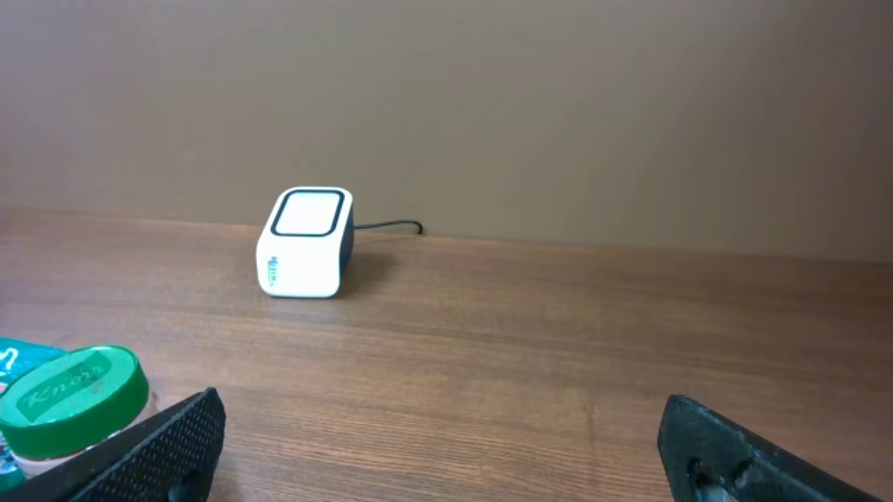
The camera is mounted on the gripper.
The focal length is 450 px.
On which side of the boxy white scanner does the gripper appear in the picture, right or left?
Right.

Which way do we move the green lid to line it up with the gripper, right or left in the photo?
Right.

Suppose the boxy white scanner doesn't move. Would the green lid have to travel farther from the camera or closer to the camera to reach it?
Farther.

